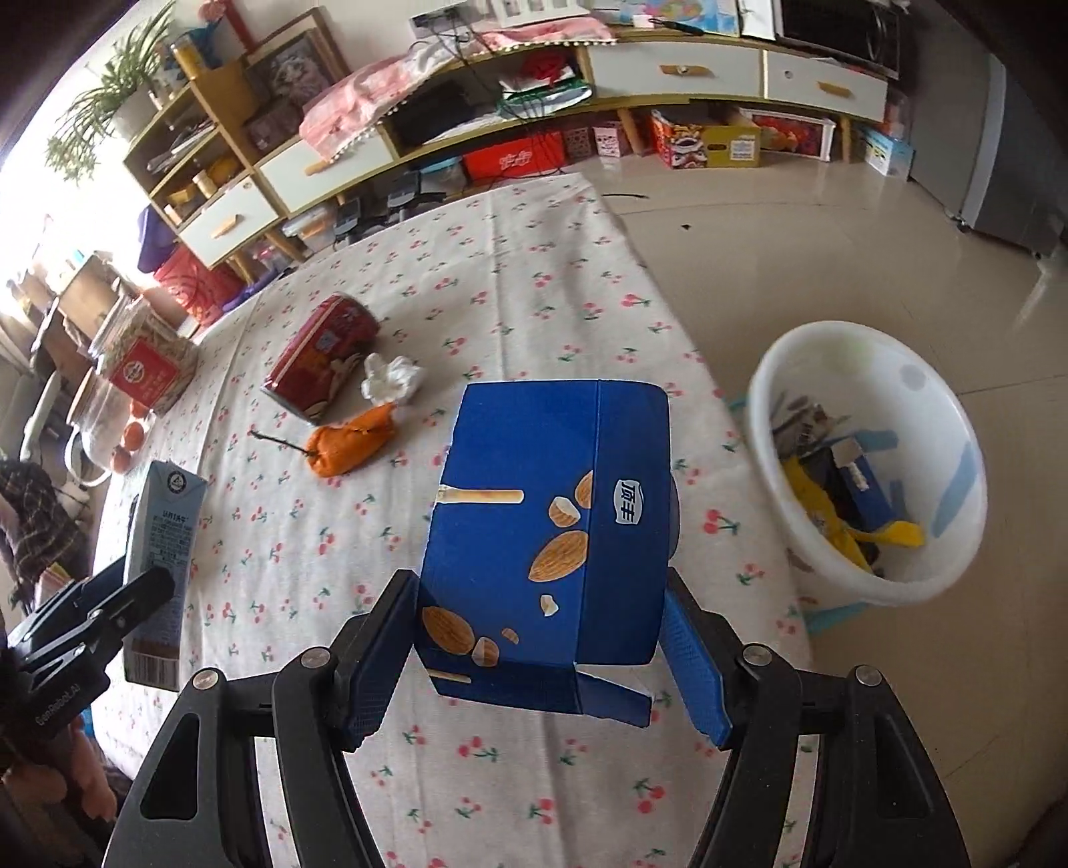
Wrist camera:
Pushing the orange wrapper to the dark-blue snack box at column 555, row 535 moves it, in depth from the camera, closer
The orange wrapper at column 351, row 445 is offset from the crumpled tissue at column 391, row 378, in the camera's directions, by 0.019 m left, 0.042 m down and 0.015 m back.
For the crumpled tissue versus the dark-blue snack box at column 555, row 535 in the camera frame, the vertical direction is up.
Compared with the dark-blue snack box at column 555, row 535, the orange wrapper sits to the left in the photo.
